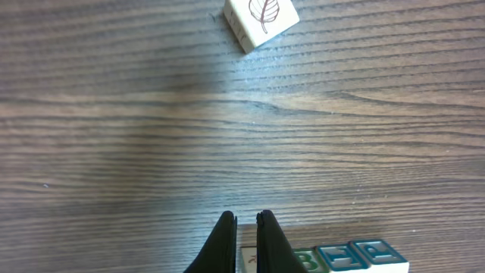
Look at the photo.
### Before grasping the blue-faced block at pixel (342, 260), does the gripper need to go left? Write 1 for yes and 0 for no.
0

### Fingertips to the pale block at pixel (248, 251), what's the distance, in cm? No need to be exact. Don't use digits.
eleven centimetres

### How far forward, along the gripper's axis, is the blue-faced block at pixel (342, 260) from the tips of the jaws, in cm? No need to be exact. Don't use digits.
five centimetres

